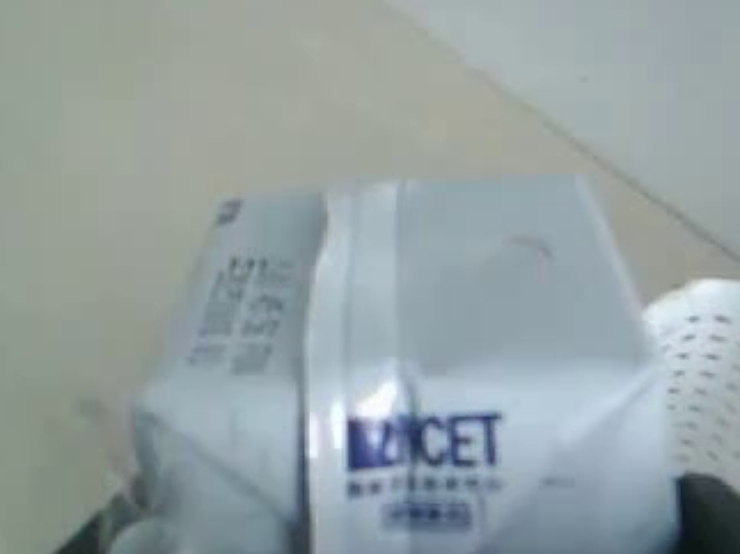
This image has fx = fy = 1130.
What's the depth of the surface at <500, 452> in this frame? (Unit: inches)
3.4

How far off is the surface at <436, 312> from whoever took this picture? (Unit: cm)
9.4

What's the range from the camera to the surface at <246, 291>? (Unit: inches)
4.0

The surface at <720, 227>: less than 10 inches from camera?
No

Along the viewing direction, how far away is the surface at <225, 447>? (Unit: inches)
3.5

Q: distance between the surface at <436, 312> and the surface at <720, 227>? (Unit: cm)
39.3

